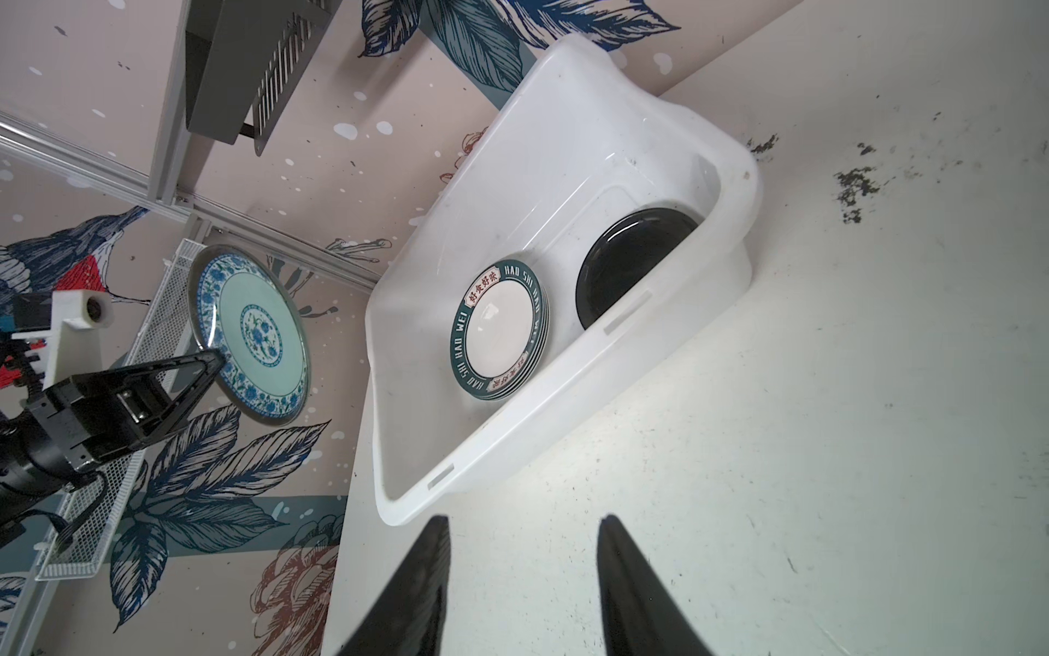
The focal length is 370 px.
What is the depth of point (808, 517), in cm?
26.2
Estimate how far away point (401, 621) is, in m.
0.06
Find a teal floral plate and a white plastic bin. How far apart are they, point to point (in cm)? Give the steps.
Teal floral plate: pixel (242, 310), depth ≈ 32.9 cm
White plastic bin: pixel (588, 151), depth ≈ 47.3 cm
Difference across the image ≈ 38.7 cm
Depth difference = 47.3 - 32.9 = 14.4 cm
Total distance = √(difference across the image² + depth difference²) = √(38.7² + 14.4²) = 41.3 cm
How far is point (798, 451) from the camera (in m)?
0.28
